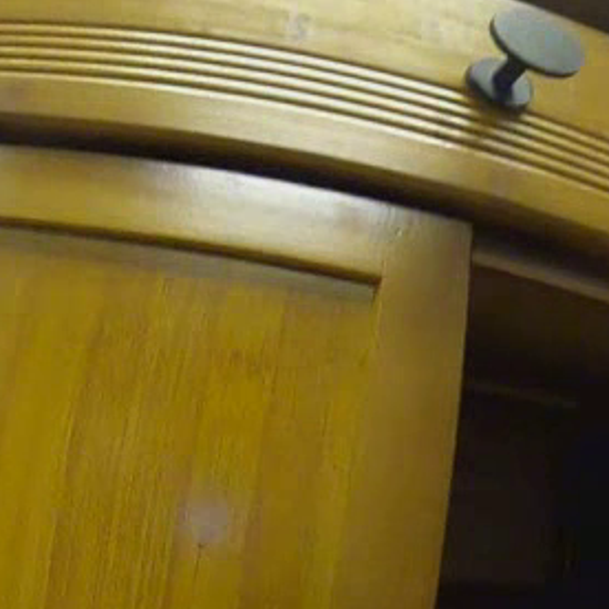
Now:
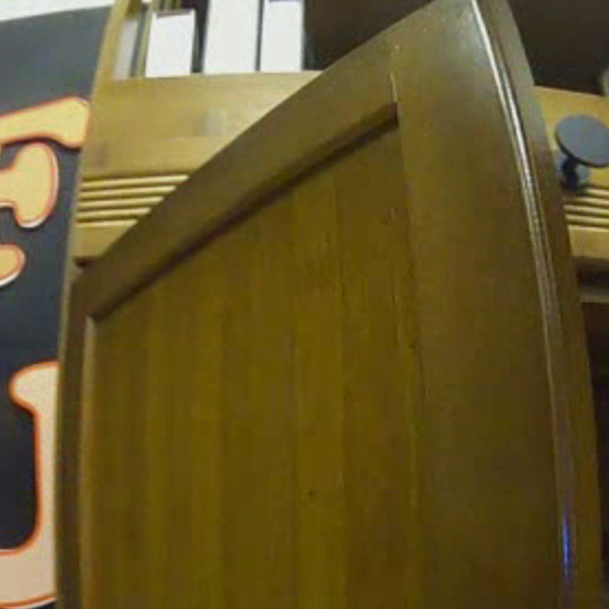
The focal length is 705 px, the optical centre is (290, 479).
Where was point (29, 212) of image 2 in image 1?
out of view
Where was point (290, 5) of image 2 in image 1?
out of view
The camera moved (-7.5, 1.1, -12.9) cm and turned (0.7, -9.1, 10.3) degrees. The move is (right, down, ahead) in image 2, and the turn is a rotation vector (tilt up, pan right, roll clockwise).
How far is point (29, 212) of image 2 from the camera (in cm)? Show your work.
Same point in image 1: out of view, so can't triangulate
Depth ≈ 74.5 cm
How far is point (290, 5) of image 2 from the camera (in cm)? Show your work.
Same point in image 1: out of view, so can't triangulate
Depth ≈ 46.7 cm
